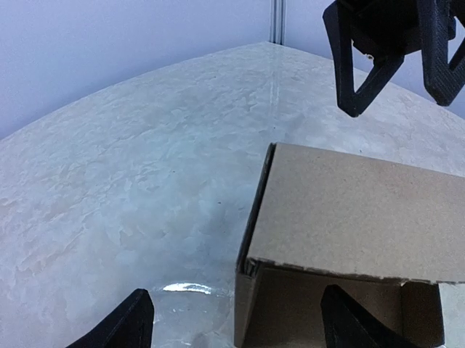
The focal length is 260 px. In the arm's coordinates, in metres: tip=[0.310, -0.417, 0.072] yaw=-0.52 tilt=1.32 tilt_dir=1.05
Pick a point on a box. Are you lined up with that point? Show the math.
Box: pixel (370, 226)
Where the gripper would land, going straight down: (236, 301)
Offset right in the picture ≈ 0.040 m
Offset up in the picture ≈ 0.001 m
Picture right, in the arm's axes = (cos(yaw), sin(yaw)) = (cos(-0.52), sin(-0.52)) = (0.868, -0.497)
Picture up, in the arm's axes = (-sin(yaw), cos(yaw)) = (0.497, 0.868)
Move = offset right × picture right + offset up × picture up = 0.040 × (0.868, -0.497) + 0.001 × (0.497, 0.868) = (0.035, -0.019) m
Goal = tip + move = (0.310, -0.417) + (0.035, -0.019) = (0.345, -0.436) m
Length of the move = √(0.035² + (-0.019)²) = 0.040 m
Lined up (within 0.02 m)? 0.040 ≥ 0.02, so no
